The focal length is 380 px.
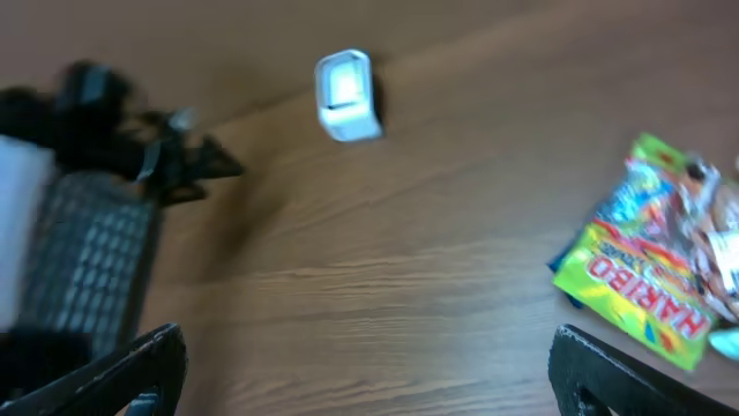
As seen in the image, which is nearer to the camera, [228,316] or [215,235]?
[228,316]

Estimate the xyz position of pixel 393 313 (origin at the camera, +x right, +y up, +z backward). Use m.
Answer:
(0.036, -0.143, -0.500)

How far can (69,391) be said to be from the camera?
0.061 m

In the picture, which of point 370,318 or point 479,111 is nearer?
point 370,318

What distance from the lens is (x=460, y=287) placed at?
1.554ft

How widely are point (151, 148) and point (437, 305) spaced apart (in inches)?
16.91

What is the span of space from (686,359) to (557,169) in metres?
0.237

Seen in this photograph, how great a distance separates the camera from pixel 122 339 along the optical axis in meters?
0.698

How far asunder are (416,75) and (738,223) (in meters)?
0.467

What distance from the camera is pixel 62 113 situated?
41.0 cm

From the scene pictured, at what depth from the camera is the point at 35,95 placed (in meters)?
0.398

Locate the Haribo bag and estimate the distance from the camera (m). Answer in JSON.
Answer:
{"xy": [647, 277], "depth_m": 0.354}

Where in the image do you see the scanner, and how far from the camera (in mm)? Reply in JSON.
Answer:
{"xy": [345, 94], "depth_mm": 606}

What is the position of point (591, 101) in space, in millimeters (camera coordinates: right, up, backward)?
(298, 139, -490)

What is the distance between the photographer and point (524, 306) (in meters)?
0.432

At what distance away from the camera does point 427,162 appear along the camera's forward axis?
0.569m

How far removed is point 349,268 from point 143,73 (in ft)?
1.941

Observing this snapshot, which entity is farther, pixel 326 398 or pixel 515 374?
pixel 326 398

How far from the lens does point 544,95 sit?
52.5cm
